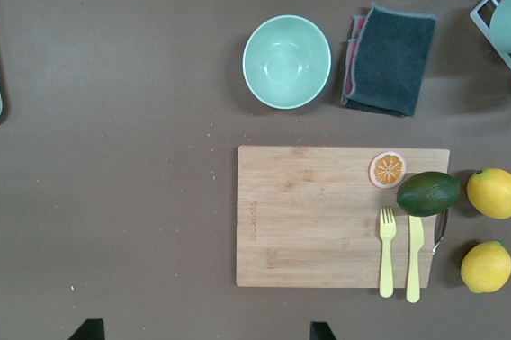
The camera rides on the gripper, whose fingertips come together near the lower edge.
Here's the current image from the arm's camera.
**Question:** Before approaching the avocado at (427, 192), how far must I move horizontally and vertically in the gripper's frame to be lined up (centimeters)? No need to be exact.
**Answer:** To center the avocado at (427, 192) on the tool axis, the gripper moves 29 cm right and 4 cm up.

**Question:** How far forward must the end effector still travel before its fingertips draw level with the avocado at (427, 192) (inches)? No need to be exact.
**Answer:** Something like 13 in.

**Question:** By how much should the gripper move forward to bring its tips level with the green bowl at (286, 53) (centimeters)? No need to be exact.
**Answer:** It's 37 cm.

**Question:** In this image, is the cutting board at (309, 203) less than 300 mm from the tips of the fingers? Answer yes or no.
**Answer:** no

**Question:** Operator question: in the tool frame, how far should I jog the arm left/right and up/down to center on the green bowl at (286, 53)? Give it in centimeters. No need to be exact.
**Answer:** Aligning the claw with the green bowl at (286, 53) in the end effector's frame takes 9 cm right and 23 cm up.

